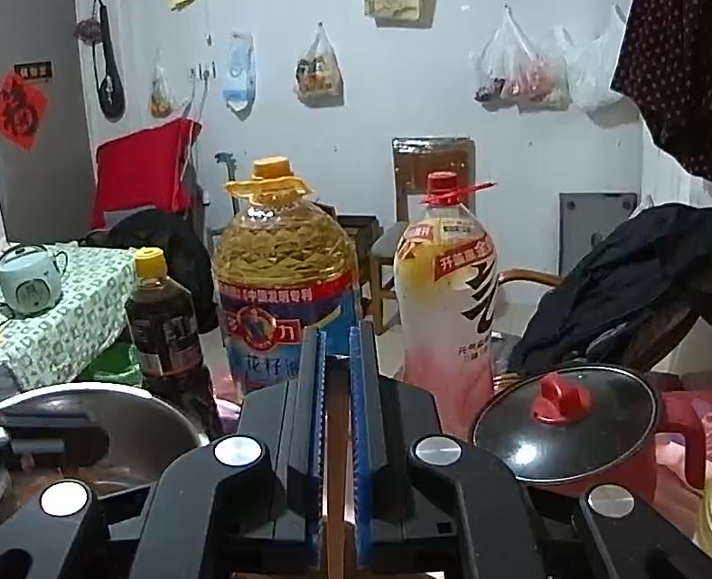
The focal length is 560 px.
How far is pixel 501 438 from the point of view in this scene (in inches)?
17.95

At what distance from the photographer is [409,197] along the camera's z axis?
259.3cm

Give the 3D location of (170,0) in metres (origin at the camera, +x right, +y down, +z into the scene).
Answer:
(-1.014, -1.538, 2.596)

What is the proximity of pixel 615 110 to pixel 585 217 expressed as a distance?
0.500 m

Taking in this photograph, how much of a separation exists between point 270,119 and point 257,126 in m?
0.091

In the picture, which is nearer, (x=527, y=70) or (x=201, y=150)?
(x=527, y=70)

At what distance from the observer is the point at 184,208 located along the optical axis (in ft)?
8.953

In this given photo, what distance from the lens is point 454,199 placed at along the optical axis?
0.532 m

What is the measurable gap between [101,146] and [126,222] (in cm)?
71.0

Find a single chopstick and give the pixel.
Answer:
(335, 536)

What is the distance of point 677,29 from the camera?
3.026 ft

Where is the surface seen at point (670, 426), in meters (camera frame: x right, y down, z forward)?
(0.259, 0.123, 0.402)

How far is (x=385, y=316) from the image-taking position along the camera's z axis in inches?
92.44

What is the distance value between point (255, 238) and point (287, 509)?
0.537 meters

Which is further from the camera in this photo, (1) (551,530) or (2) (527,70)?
(2) (527,70)

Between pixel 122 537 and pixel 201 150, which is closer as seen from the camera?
pixel 122 537

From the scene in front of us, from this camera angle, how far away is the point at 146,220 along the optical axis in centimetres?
249.7

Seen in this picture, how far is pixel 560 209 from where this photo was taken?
2.392 metres
